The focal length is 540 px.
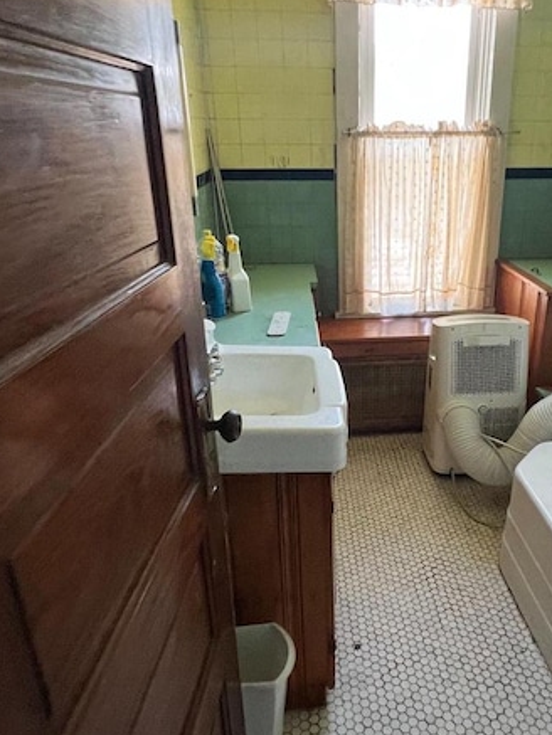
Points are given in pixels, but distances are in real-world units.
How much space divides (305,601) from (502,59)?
2362 millimetres

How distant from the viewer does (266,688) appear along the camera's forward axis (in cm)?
116

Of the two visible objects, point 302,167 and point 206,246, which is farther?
point 302,167

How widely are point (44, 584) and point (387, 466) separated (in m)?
2.05

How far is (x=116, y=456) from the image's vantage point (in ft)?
2.00

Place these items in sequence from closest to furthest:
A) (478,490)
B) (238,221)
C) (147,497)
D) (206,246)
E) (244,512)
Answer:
1. (147,497)
2. (244,512)
3. (206,246)
4. (478,490)
5. (238,221)

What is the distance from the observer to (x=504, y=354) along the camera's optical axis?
6.63ft

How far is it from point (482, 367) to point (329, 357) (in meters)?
0.93

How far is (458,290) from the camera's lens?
2.61m

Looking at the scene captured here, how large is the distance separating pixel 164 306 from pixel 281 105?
2006 mm

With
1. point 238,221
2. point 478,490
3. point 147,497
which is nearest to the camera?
point 147,497

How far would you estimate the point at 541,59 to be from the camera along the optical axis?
2261 millimetres

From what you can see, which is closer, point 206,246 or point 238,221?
point 206,246

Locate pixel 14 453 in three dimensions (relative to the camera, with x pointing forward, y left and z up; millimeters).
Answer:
(443, 185, -63)

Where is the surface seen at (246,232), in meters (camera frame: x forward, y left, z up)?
(2.61, 0.11, 0.64)

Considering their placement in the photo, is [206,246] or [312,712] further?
[206,246]

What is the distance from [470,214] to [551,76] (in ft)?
2.34

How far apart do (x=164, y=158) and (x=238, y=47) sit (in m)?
1.95

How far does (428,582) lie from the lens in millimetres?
1767

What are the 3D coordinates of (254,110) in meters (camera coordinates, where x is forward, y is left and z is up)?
(2.42, 0.06, 1.14)

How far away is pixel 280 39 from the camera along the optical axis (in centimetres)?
232

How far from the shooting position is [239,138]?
2.47 metres

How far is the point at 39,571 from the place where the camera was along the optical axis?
18.8 inches
